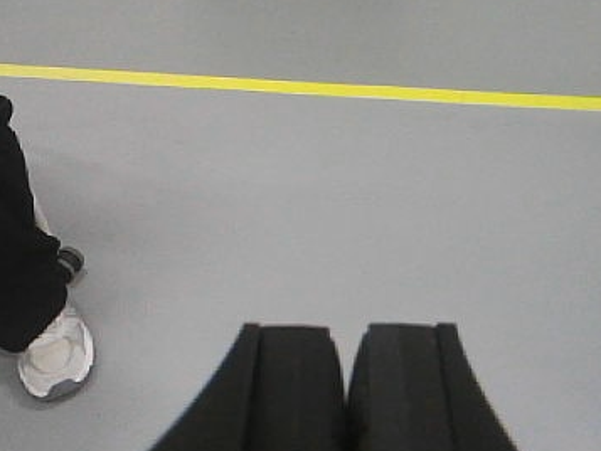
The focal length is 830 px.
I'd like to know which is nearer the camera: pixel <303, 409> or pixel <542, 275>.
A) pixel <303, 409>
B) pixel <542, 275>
A)
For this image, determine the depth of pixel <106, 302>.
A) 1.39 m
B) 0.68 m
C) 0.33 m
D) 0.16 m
A)
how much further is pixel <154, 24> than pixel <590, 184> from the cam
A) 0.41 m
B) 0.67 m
B)
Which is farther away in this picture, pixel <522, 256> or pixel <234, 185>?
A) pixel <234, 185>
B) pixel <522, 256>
A)
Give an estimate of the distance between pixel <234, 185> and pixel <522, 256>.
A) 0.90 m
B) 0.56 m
B)
